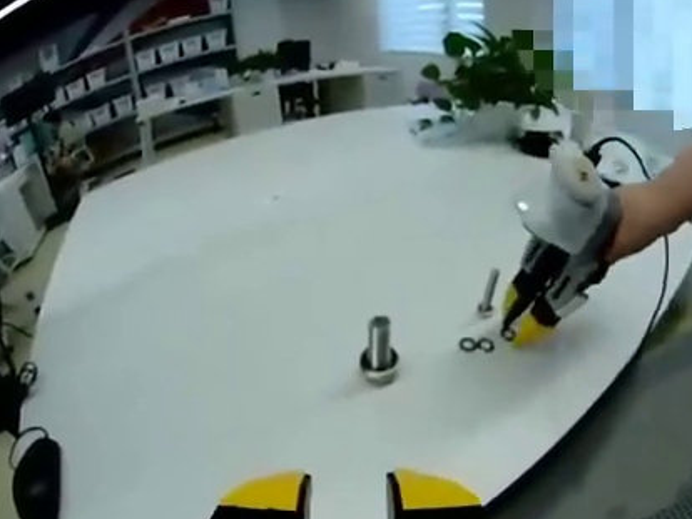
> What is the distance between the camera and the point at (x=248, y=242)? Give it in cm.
Approximately 53.3 cm.
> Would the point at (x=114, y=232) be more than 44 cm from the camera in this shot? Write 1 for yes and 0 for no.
1
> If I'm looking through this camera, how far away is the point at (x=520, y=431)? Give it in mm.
The camera is 256 mm from the point at (x=520, y=431).
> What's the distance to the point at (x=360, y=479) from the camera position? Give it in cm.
Looks like 23.6 cm.
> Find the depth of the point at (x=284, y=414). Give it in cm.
I'd say 29.0 cm.
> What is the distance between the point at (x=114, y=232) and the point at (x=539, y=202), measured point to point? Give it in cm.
It's about 74.7 cm.
